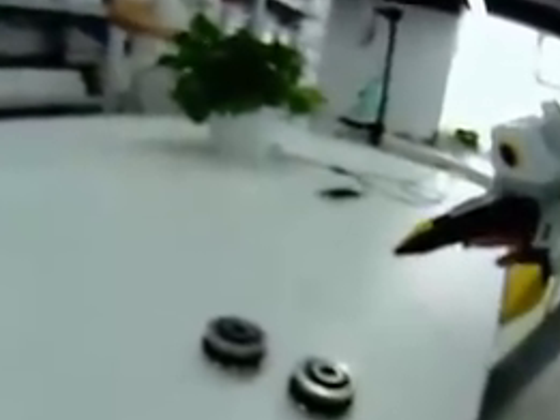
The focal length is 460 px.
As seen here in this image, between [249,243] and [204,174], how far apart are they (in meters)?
0.306

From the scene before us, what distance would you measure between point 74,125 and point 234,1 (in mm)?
2891

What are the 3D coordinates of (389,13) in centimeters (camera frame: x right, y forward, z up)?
(63.5, 221.7, 102.5)

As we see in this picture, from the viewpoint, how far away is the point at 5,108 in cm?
223.5

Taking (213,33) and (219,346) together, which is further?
(213,33)

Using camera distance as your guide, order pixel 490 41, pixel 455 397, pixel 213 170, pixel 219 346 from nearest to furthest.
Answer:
pixel 219 346 → pixel 455 397 → pixel 213 170 → pixel 490 41

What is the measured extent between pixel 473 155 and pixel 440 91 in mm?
1047

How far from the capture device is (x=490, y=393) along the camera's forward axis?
0.375 metres

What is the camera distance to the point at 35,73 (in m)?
2.314

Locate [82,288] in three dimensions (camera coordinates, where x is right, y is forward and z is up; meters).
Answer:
(-0.151, 0.323, -0.059)

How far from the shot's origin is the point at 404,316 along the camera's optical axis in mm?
418

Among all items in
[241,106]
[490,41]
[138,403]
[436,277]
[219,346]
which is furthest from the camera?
[490,41]

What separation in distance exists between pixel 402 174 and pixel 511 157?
102.3 cm

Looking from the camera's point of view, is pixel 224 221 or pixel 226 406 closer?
pixel 226 406

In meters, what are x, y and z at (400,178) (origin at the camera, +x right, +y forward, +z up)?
(0.342, 1.260, 0.094)

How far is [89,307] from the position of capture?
30.0 centimetres

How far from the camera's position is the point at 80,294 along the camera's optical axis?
312 millimetres

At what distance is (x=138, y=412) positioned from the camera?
0.706ft

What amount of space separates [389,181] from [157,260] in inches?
34.45

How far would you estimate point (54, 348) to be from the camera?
0.244 m

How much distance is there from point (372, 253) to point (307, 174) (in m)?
0.433

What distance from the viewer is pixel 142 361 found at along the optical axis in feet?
0.849

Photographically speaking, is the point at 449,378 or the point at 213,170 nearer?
the point at 449,378
